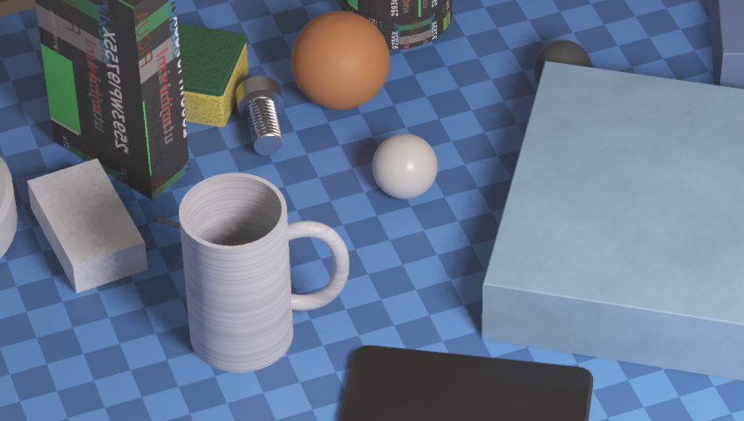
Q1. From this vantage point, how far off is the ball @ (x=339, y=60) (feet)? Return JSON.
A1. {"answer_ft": 6.2}

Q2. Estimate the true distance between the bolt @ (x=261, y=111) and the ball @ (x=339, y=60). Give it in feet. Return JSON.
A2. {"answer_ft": 0.2}

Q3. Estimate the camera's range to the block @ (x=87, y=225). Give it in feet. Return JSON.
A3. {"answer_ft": 6.0}

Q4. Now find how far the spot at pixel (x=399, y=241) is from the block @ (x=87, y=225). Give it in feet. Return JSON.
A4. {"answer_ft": 0.7}

